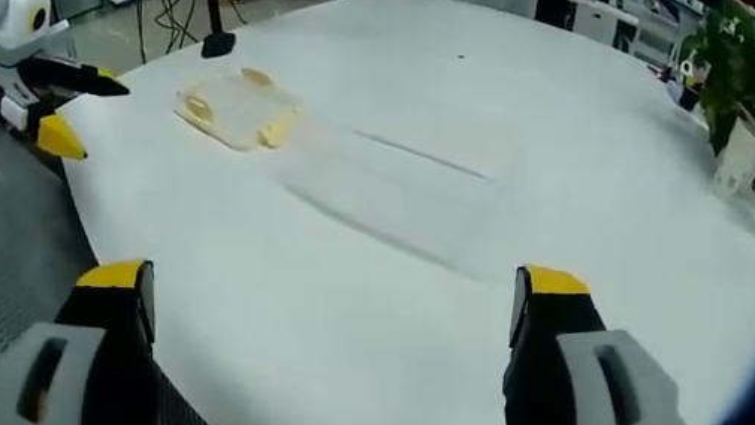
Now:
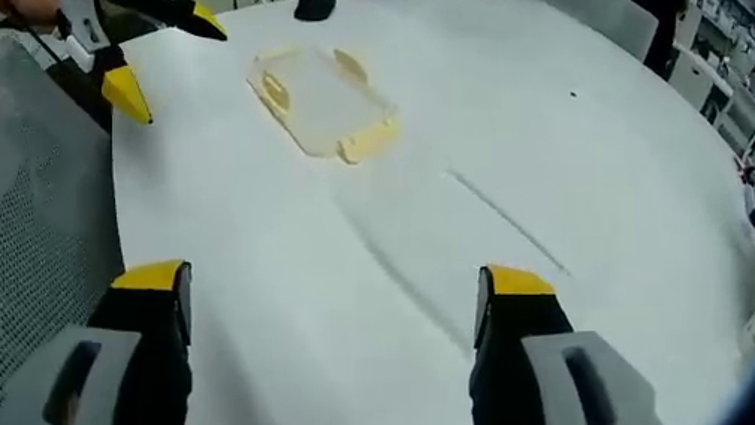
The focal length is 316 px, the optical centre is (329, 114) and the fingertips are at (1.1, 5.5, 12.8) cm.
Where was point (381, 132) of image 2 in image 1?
[292, 117]
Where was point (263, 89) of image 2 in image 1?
[188, 111]
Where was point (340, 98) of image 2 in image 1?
[254, 103]
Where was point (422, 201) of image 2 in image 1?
[341, 159]
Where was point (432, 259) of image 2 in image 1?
[363, 197]
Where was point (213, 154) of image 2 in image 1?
[155, 169]
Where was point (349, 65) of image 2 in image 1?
[256, 77]
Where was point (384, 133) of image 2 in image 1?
[296, 118]
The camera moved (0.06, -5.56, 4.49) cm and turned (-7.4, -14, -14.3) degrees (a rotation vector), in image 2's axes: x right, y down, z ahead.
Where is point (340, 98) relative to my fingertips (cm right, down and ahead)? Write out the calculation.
Match in image 1: (254, 103)
Lens distortion: small
Without the rotation = (254, 103) rotated by (7.4, 14, 14.3) degrees = (341, 54)
Shift in y = 54 − 98 = -44 px
Pixels from centre = 54 − 114 = -60 px
Depth = (focal length × move down − pixels from centre × move ahead) / shift = (316 × (-5.56) − (-60) × 4.49) / (-44) = (-1756.96 − (-269.4)) / (-44) = -1487.56 / (-44) = 33.8 cm
Right of the camera = (x − centre x) × depth / focal length = (340 − 329) × 33.8 / 316 = 1.2 cm
Down from the camera = (y − centre y) × depth / focal length = (98 − 114) × 33.8 / 316 = -1.7 cm
Offset = (right, down, depth) − fingertips = (1.2, -1.7, 33.8) − (1.1, 5.5, 12.8) = (0.1, -7.2, 21.0) cm
Between the fingers? no
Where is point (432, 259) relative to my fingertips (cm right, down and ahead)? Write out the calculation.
Match in image 1: (363, 197)
Lens distortion: too large to triangulate
Depth ≈ 20.3 cm
Right of the camera ≈ 7.5 cm
Down from the camera ≈ 10.5 cm
Offset = (right, down, depth) − fingertips = (7.5, 10.5, 20.3) − (1.1, 5.5, 12.8) = (6.4, 5.0, 7.5) cm
Between the fingers? no
